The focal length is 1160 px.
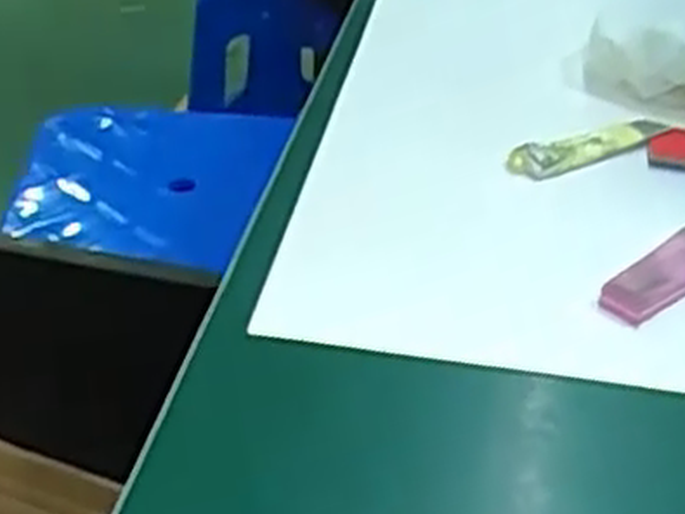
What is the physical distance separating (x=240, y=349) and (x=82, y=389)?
0.31m

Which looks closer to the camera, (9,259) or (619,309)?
(619,309)

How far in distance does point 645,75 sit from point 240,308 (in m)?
0.32

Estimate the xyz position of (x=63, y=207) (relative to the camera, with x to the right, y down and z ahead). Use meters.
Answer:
(-0.243, -0.043, 1.042)

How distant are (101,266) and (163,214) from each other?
1.115 feet

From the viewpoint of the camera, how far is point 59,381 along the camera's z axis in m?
0.78

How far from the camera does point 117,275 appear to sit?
709 mm

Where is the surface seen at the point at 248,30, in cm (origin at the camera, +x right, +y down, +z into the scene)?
(-13.4, -32.6, 169.1)

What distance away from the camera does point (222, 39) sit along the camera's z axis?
67.30 inches

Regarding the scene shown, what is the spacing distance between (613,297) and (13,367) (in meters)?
0.42

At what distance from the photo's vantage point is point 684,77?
27.20 inches

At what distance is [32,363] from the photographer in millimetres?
775

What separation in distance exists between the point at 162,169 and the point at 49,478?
379 mm

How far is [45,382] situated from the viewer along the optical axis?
784mm

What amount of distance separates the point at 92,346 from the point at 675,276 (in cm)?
39.2

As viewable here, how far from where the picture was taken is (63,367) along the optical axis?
30.47 inches

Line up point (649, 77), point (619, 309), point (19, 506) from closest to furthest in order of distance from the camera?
point (619, 309), point (649, 77), point (19, 506)

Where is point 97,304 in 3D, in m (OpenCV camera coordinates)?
(-0.149, 0.029, 0.730)

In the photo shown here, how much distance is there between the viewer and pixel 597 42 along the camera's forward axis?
0.71 m

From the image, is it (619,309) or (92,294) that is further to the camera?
(92,294)

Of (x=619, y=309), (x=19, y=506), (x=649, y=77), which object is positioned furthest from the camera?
(x=19, y=506)

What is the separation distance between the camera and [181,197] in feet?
3.47
